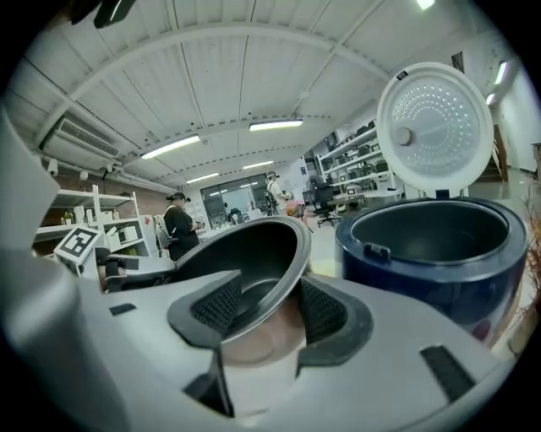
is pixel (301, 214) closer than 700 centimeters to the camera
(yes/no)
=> Yes.
